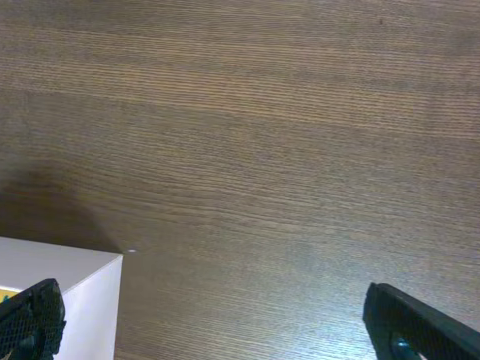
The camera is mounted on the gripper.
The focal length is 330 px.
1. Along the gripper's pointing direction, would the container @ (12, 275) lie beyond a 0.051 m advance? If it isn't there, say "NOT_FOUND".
yes
